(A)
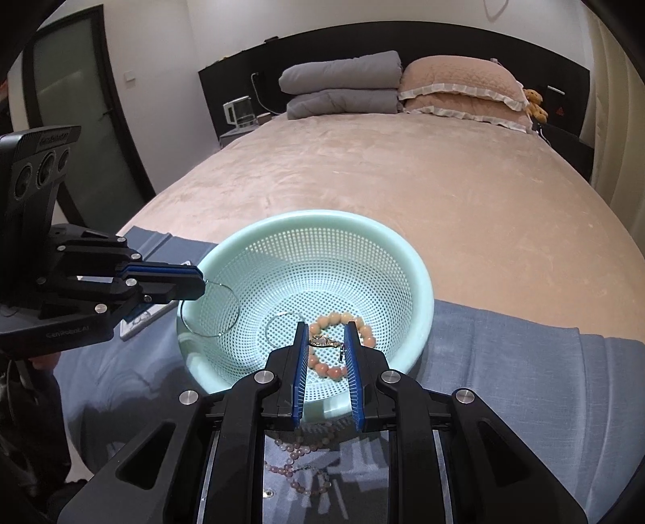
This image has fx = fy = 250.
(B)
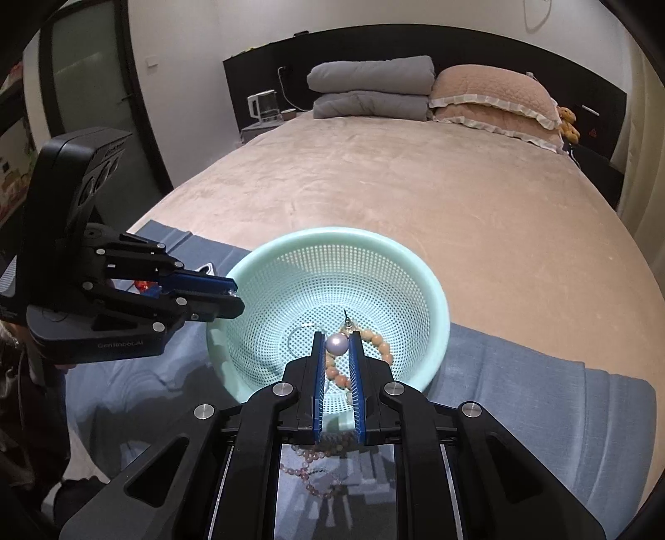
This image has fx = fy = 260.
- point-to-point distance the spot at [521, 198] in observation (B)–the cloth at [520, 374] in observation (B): 16.9 in
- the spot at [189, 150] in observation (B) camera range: 62.2 in
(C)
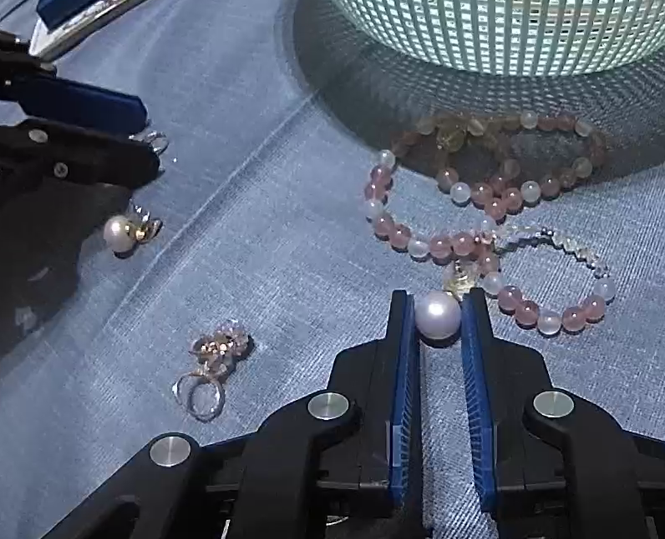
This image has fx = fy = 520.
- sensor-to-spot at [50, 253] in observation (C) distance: 6.9 in
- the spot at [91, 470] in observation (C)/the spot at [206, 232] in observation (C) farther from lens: The spot at [206, 232] in observation (C)
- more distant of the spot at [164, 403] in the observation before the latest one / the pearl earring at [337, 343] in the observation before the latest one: The spot at [164, 403] in the observation before the latest one
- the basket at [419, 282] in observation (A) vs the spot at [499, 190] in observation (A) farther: The spot at [499, 190] in observation (A)
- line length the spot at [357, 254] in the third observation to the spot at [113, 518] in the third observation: 3.8 in
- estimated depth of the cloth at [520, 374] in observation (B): 8.0 in
